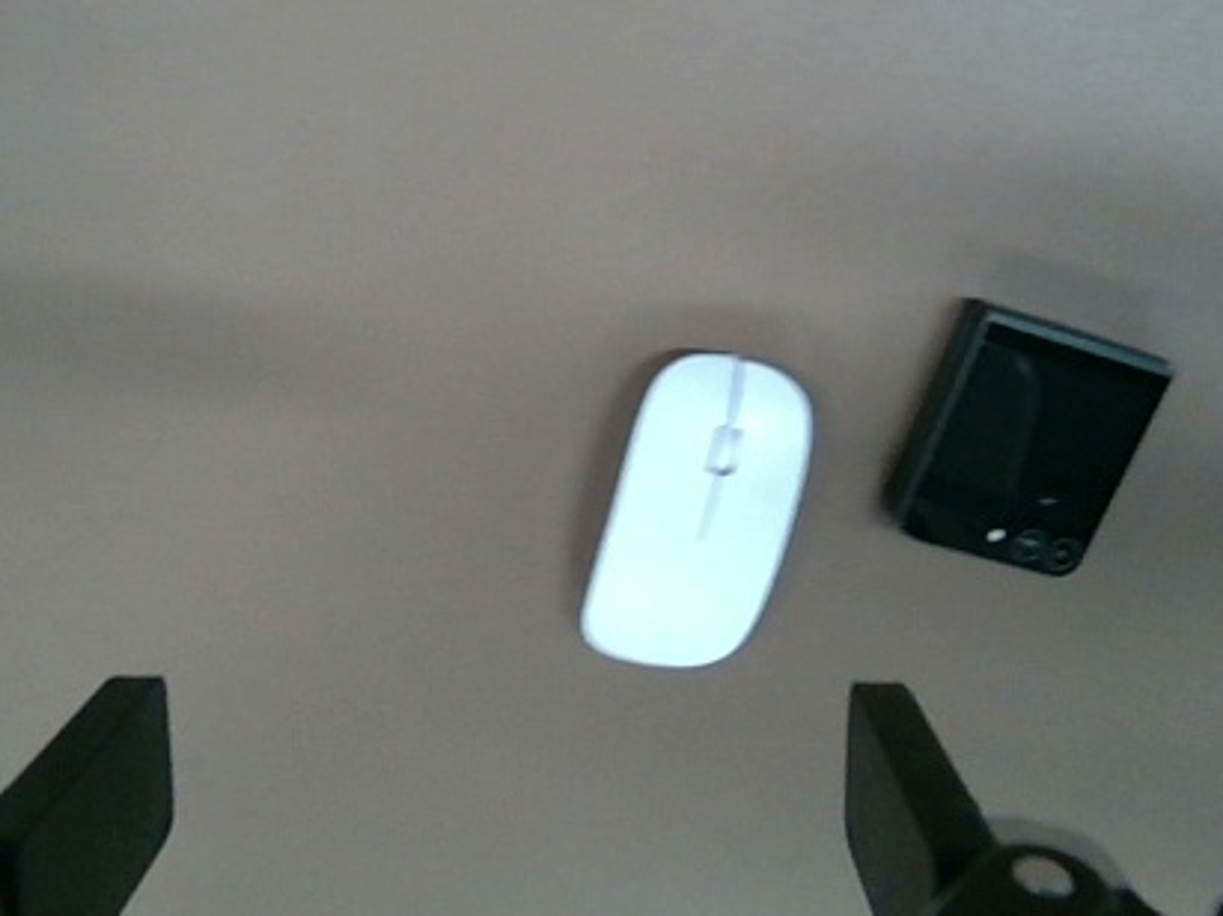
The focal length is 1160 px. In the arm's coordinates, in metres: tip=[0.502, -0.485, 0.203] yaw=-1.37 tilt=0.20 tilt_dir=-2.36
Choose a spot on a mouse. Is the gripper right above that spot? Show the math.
Mouse: at (712, 468)
Where the gripper would land: (474, 343)
Gap right in the image ≈ 0.072 m
Gap up in the image ≈ -0.038 m
Image right, in the arm's axes = (cos(yaw), sin(yaw)) = (cos(-1.37), sin(-1.37)) = (0.199, -0.980)
Image up, in the arm's axes = (-sin(yaw), cos(yaw)) = (0.980, 0.199)
Move = gap right × image right + gap up × image up = 0.072 × (0.199, -0.980) + (-0.038) × (0.980, 0.199) = (-0.023, -0.078) m
Target = tip + move = (0.502, -0.485) + (-0.023, -0.078) = (0.479, -0.563) m
Length of the move = √((-0.023)² + (-0.078)²) = 0.081 m
Lined up (within 0.02 m)? 0.081 ≥ 0.02, so no
